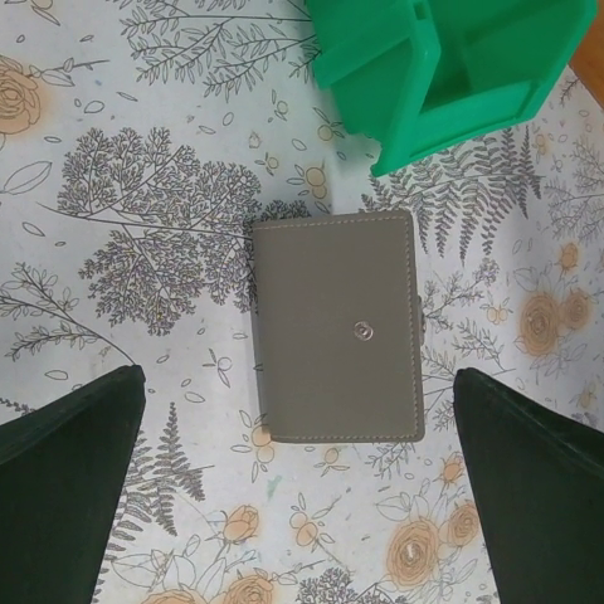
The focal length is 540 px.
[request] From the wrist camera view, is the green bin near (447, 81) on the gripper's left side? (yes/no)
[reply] No.
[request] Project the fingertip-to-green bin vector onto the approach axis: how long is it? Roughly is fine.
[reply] About 23 centimetres.
